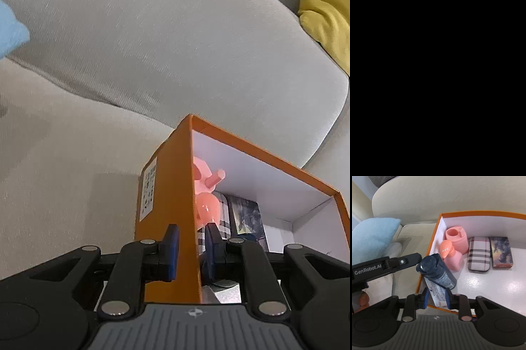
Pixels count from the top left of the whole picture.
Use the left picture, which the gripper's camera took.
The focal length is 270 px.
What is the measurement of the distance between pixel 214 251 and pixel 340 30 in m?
0.528

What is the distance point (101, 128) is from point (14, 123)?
118 millimetres

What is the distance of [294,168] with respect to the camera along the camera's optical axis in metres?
0.327

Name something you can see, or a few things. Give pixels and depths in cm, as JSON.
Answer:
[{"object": "beige sofa", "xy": [129, 34], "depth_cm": 36.6}]

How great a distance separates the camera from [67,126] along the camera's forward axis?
317mm

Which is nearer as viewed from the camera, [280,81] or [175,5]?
[175,5]

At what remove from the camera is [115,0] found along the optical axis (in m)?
0.339

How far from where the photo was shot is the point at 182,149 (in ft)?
0.804

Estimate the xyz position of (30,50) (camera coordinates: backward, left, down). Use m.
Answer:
(-0.354, 0.234, -0.196)

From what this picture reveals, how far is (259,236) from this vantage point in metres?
0.348

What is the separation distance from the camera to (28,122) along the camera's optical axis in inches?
11.21

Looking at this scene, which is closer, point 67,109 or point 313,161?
point 67,109

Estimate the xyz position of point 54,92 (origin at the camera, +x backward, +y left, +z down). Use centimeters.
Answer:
(-33.4, 16.7, -11.2)

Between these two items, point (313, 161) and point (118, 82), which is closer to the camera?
point (118, 82)

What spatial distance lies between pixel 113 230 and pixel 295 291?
0.733ft

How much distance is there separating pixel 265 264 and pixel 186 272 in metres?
0.093

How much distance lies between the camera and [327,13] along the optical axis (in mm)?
395

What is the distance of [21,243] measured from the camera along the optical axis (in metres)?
0.213
